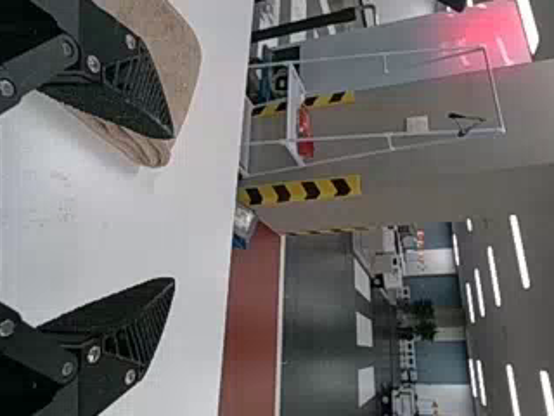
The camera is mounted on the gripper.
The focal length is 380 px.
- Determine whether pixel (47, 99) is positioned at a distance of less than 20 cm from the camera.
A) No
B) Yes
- A
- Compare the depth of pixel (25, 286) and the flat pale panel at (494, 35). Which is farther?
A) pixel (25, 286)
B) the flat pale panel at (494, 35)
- B
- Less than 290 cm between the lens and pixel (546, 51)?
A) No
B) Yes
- A
